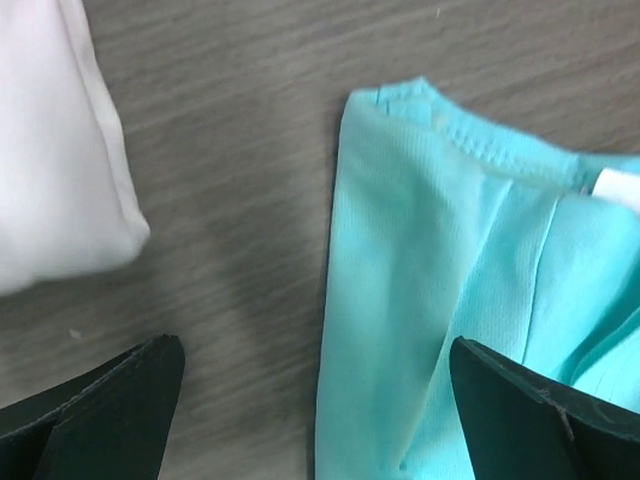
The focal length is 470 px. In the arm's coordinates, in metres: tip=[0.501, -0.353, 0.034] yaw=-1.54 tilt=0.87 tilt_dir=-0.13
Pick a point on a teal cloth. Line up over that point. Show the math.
Teal cloth: at (470, 233)
Spot straight below the gripper: (308, 342)
Error right in the picture ≈ 0.050 m
Error up in the picture ≈ 0.036 m
Picture right, in the arm's axes = (cos(yaw), sin(yaw)) = (cos(-1.54), sin(-1.54)) = (0.031, -1.000)
Picture up, in the arm's axes = (-sin(yaw), cos(yaw)) = (1.000, 0.031)
Move = error right × picture right + error up × picture up = 0.050 × (0.031, -1.000) + 0.036 × (1.000, 0.031) = (0.038, -0.049) m
New position = tip + move = (0.501, -0.353) + (0.038, -0.049) = (0.539, -0.402) m
Distance to move = √(0.038² + (-0.049)²) = 0.062 m
Already lined up (within 0.02 m)? 0.062 ≥ 0.02, so no
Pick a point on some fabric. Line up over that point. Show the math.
Fabric: at (40, 203)
Spot straight below the gripper: (308, 342)
Error right in the picture ≈ -0.072 m
Error up in the picture ≈ 0.040 m
Picture right, in the arm's axes = (cos(yaw), sin(yaw)) = (cos(-1.54), sin(-1.54)) = (0.031, -1.000)
Picture up, in the arm's axes = (-sin(yaw), cos(yaw)) = (1.000, 0.031)
Move = error right × picture right + error up × picture up = -0.072 × (0.031, -1.000) + 0.040 × (1.000, 0.031) = (0.038, 0.073) m
New position = tip + move = (0.501, -0.353) + (0.038, 0.073) = (0.539, -0.280) m
Distance to move = √(0.038² + 0.073²) = 0.082 m
Already lined up (within 0.02 m)? 0.082 ≥ 0.02, so no
